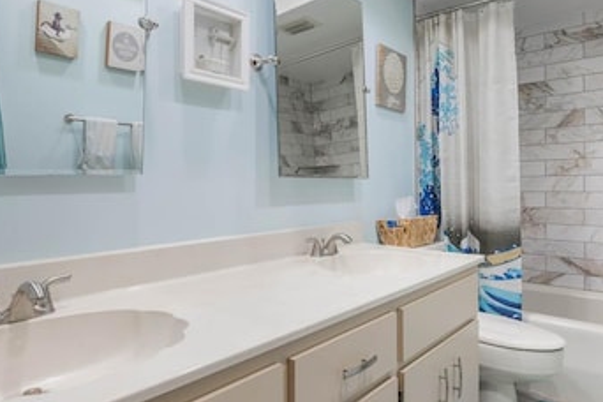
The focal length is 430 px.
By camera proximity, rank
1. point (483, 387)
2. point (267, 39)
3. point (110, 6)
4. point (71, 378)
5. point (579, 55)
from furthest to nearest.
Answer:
point (579, 55), point (483, 387), point (267, 39), point (110, 6), point (71, 378)

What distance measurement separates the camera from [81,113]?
107 cm

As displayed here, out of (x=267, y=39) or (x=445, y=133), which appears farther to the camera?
(x=445, y=133)

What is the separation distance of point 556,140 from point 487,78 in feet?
3.16

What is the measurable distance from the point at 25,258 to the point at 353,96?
1.42m

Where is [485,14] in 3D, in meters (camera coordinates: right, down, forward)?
(1.00, -1.02, 2.35)

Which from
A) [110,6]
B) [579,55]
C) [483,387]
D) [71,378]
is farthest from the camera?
[579,55]

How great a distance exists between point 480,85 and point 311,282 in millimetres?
1680

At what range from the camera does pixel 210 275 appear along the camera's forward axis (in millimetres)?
1298

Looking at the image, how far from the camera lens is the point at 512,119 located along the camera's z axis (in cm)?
227

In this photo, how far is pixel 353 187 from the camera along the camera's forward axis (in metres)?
2.03

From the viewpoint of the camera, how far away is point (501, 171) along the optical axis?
228cm

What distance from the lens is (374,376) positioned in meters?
1.09

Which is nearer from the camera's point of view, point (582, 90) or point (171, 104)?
point (171, 104)

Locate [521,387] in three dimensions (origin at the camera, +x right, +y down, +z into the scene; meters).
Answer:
(1.10, 0.93, 2.25)

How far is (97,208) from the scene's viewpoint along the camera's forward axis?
1.12 meters

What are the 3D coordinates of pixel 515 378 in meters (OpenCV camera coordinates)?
(0.90, 0.74, 1.88)

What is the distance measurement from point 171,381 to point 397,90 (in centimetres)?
200

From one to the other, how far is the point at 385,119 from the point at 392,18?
56 centimetres

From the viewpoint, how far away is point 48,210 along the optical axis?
1.03 meters

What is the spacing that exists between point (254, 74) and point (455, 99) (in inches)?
52.5

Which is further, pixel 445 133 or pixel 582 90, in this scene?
pixel 582 90

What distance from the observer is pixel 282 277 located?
1.30m
